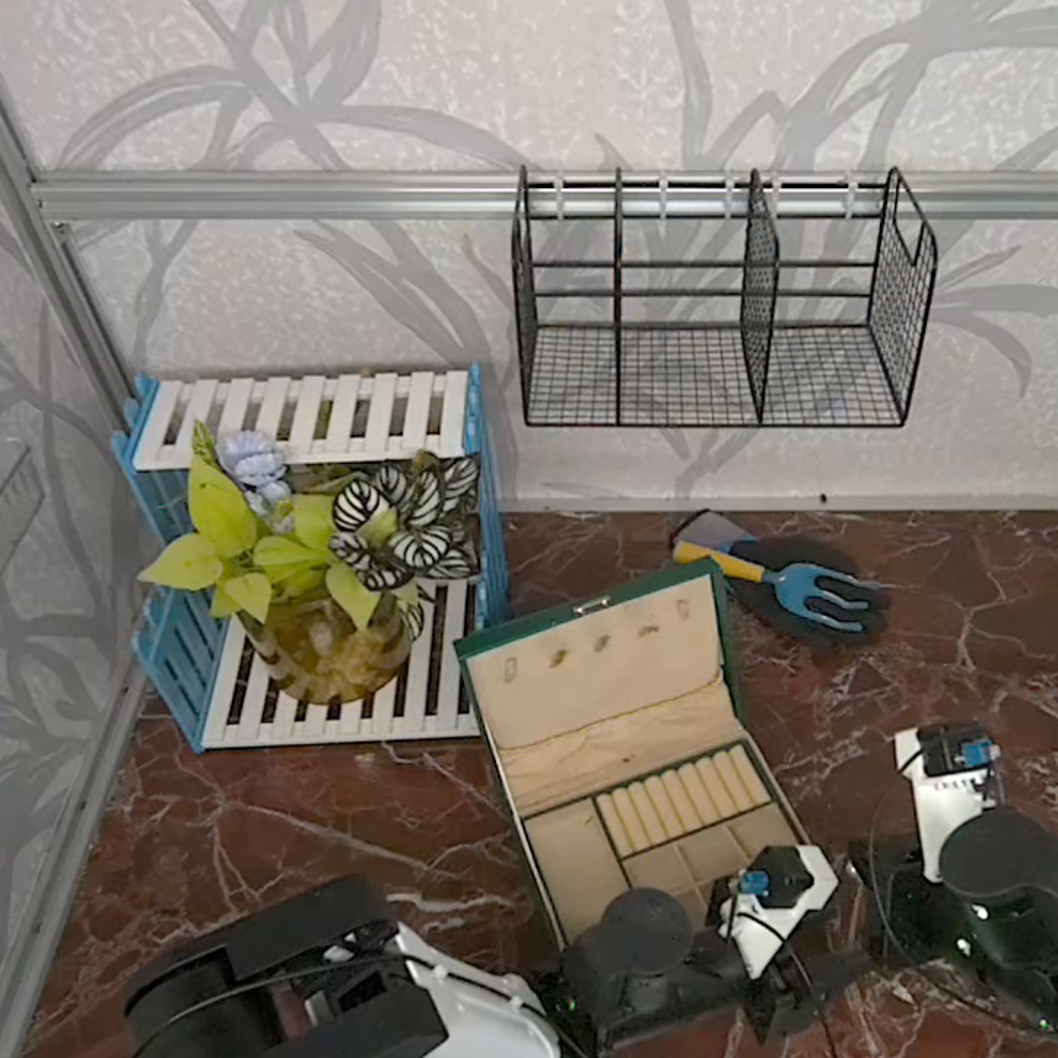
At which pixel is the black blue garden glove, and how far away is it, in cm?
(705, 530), 119.8 cm
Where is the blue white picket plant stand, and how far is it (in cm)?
(318, 556), 85.1 cm
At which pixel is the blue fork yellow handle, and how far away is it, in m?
(798, 590), 1.120 m
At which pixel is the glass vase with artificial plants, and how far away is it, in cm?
(323, 569), 84.9 cm
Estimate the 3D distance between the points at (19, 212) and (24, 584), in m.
0.332
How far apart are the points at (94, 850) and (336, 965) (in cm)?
55.6
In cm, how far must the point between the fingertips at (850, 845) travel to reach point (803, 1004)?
10.9
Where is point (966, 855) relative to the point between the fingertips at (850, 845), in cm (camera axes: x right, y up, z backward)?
2.3, 3.9, 18.9
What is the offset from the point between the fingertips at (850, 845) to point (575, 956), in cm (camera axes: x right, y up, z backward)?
-18.2, -4.5, 9.2
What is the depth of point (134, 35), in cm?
87.6
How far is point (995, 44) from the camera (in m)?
0.890
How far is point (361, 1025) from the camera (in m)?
0.473
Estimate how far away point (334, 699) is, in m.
1.041
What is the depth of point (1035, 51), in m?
0.893
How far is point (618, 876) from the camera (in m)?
0.888
